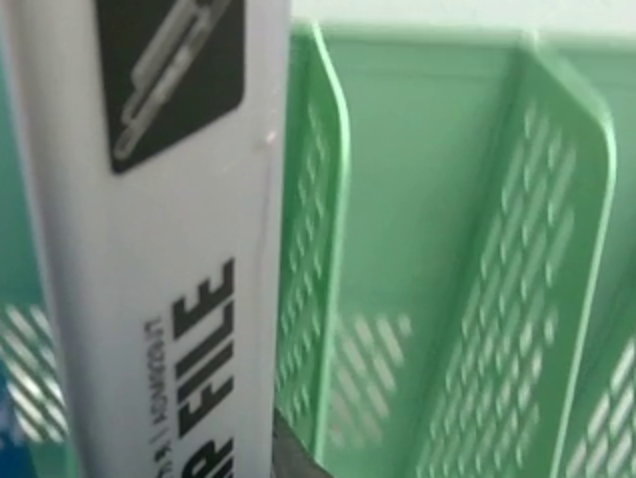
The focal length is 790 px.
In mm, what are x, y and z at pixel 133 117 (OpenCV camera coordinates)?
(-12, -8, 51)

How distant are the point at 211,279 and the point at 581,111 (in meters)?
0.248

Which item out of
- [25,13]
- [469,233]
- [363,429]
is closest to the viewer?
[25,13]

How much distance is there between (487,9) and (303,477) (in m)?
0.335

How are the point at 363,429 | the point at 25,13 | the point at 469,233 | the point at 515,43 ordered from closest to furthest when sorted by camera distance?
the point at 25,13 < the point at 515,43 < the point at 469,233 < the point at 363,429

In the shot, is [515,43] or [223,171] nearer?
[223,171]

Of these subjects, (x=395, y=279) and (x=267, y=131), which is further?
(x=395, y=279)

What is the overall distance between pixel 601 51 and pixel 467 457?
18.4cm

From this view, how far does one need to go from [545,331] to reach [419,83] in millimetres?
107

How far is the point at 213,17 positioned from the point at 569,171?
25.9 cm

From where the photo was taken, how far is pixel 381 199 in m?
0.340

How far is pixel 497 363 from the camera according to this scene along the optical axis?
13.49 inches

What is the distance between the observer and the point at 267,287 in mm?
70

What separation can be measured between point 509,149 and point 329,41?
0.086m

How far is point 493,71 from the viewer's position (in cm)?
31.7

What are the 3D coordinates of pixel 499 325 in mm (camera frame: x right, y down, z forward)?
(75, 37, 341)

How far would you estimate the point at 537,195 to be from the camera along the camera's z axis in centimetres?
31.3

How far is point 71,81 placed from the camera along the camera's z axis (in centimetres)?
4.6

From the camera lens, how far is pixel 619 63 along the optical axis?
330mm

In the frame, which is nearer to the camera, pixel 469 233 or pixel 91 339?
pixel 91 339

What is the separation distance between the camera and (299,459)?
109mm

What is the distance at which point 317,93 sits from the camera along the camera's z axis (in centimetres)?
27.3

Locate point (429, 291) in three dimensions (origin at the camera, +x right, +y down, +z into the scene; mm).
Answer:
(50, 24, 369)
